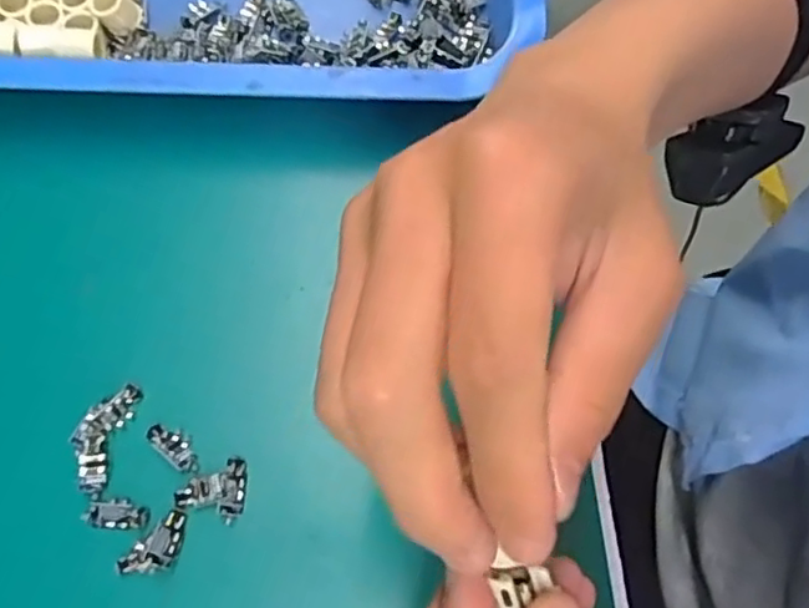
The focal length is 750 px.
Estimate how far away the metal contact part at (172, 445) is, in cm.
32.7
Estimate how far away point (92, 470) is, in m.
0.317
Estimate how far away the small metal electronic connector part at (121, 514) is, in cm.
31.5
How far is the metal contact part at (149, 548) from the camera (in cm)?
30.8
